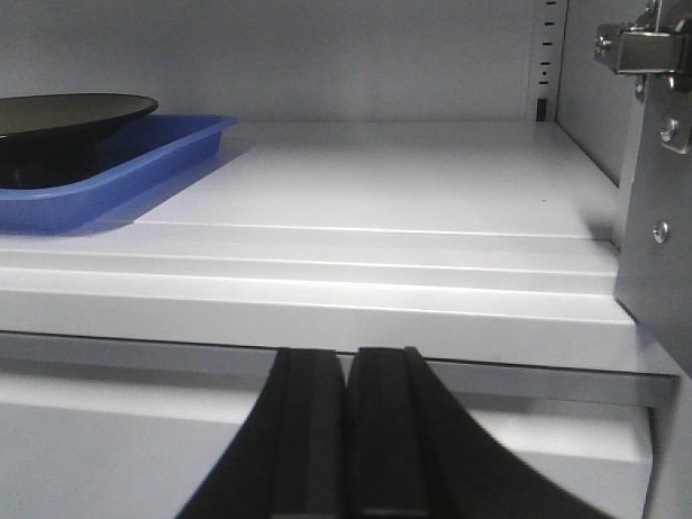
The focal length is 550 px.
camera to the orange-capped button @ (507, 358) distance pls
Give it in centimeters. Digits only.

No orange-capped button visible

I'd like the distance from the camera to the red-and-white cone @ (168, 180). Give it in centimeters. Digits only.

Not visible

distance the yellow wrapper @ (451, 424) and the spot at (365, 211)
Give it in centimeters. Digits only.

Not in the image

am i right that the spot at (302, 326) is further from camera than the spot at (6, 172)
Reply YES or NO.

NO

Are the camera and the spot at (524, 433) less than 10 centimeters apart? Reply YES or NO.

NO

Is the separation between the door hinge and the camera under 25 centimeters? Reply YES or NO.

YES

